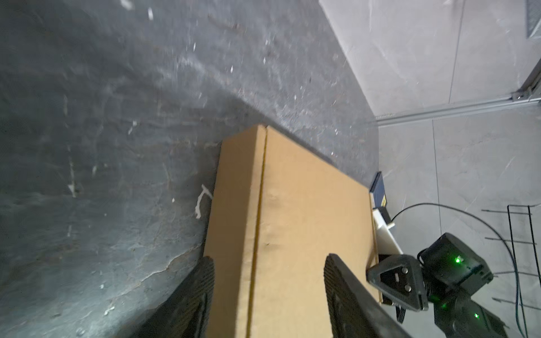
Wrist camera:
fingertips to the box located at (292, 211):
66 mm
